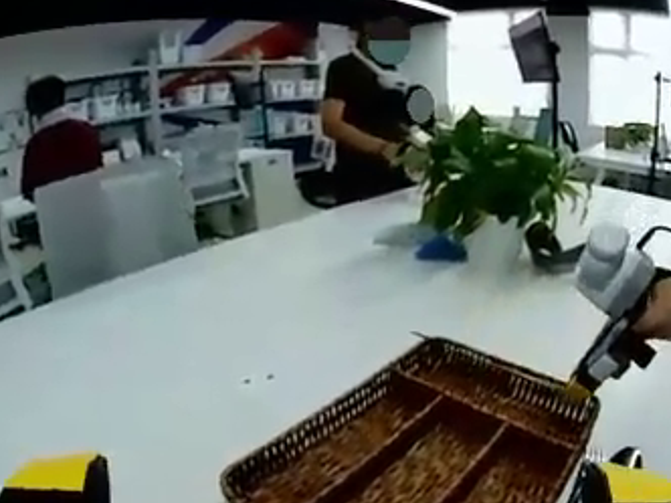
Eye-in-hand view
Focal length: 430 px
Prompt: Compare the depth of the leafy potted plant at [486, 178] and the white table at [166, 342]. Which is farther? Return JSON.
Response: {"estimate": "leafy potted plant"}

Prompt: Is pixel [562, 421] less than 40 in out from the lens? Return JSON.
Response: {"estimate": true}

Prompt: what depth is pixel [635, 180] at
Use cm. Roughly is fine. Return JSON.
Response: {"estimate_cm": 298}

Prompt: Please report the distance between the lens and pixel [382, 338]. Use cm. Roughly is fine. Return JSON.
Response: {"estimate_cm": 66}

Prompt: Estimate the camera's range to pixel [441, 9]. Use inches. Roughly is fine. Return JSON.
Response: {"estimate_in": 199}

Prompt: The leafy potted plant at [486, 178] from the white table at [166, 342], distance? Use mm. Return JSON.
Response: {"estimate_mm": 653}

